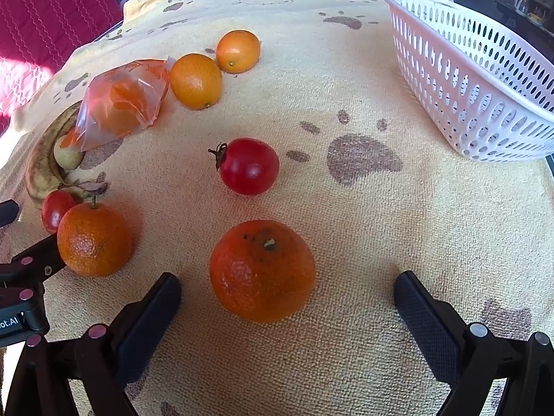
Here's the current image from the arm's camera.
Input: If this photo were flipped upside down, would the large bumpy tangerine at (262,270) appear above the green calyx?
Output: yes
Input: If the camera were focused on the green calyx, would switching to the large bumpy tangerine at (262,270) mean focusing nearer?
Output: yes
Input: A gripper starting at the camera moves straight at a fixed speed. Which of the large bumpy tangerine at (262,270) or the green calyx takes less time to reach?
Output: the large bumpy tangerine
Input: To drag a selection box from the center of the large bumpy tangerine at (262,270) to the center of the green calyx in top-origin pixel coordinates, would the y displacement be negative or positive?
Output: negative
